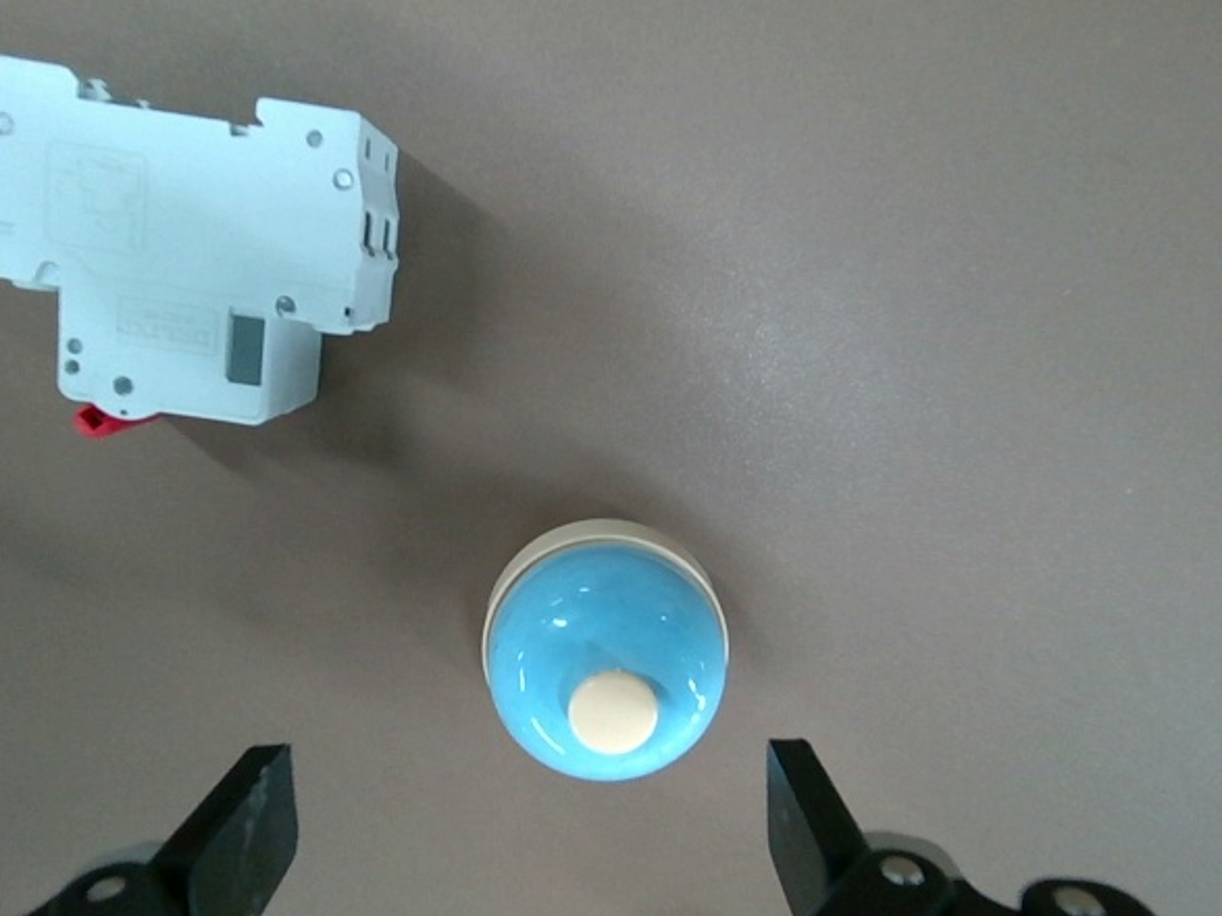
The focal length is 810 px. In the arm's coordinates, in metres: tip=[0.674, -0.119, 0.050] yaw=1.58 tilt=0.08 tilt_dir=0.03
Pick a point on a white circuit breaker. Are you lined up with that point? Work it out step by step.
White circuit breaker: at (200, 246)
Where the gripper would land: (535, 706)
Offset right in the picture ≈ -0.065 m
Offset up in the picture ≈ 0.103 m
Picture right, in the arm's axes = (cos(yaw), sin(yaw)) = (cos(1.58), sin(1.58)) = (-0.009, 1.000)
Picture up, in the arm's axes = (-sin(yaw), cos(yaw)) = (-1.000, -0.009)
Move = offset right × picture right + offset up × picture up = -0.065 × (-0.009, 1.000) + 0.103 × (-1.000, -0.009) = (-0.102, -0.066) m
Goal = tip + move = (0.674, -0.119) + (-0.102, -0.066) = (0.572, -0.185) m
Length of the move = √((-0.102)² + (-0.066)²) = 0.121 m
Lined up (within 0.02 m)? 0.121 ≥ 0.02, so no
